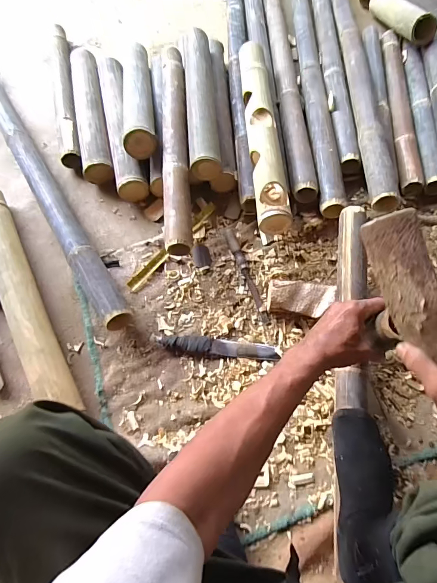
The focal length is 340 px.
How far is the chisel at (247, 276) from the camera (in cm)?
77.6
